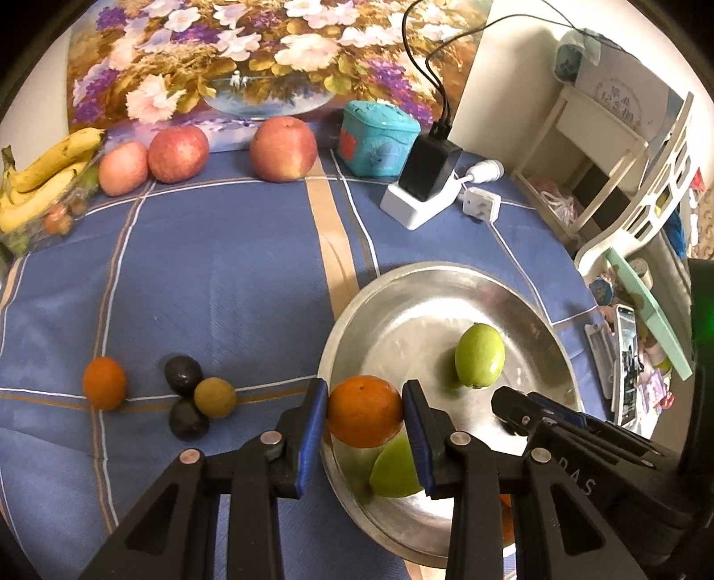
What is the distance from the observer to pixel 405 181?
0.856 ft

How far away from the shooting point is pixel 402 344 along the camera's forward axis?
208mm

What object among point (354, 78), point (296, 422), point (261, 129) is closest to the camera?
point (296, 422)

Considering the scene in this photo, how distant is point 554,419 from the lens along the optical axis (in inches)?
3.69

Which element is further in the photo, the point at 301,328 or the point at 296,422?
the point at 301,328

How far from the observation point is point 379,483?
0.454ft

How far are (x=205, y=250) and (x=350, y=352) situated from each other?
0.500 ft

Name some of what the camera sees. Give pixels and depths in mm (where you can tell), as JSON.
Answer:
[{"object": "brown fruit", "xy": [214, 397], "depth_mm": 138}, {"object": "white chair", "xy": [647, 188]}, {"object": "steel bowl", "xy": [357, 308], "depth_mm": 177}, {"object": "white power strip", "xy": [411, 209], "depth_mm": 266}, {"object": "teal tin", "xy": [379, 138], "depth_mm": 265}]

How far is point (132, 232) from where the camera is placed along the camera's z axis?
0.19 m

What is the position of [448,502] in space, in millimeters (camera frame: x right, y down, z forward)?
(62, 134, 154)

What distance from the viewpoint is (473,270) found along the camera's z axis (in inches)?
8.90

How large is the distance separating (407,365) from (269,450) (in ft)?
0.47

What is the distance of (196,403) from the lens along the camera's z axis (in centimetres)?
13.6

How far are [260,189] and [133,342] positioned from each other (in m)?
0.20

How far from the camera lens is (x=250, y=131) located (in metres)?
0.28

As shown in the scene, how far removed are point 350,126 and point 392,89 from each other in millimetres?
103

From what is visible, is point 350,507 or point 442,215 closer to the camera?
point 350,507

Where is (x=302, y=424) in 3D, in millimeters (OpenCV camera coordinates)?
(-19, 37, 85)
